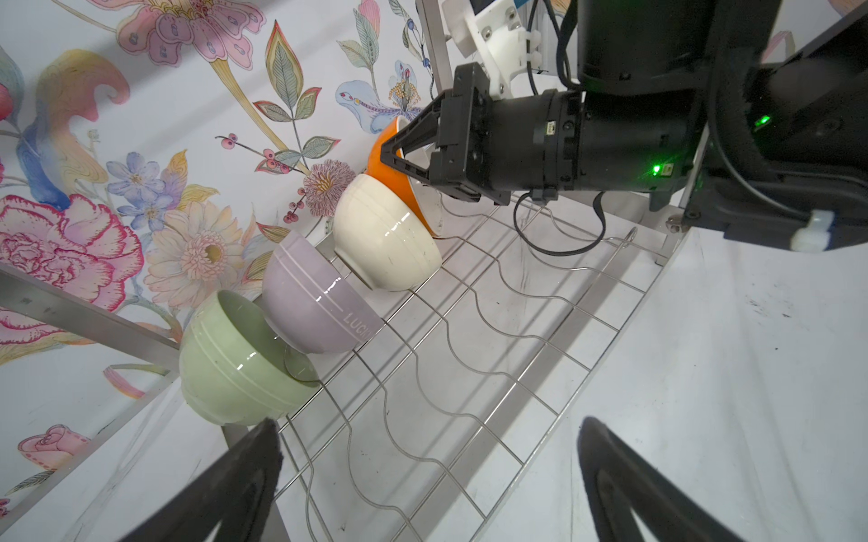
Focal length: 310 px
Operator: Estimate the real-world distance between the lavender bowl at 321,317 and the patterned bowl at 248,379. A rough figure will do.
Robot: about 6 cm
Operator: Does the lavender bowl at 321,317 measure less than 6 cm from side to side?
Robot: no
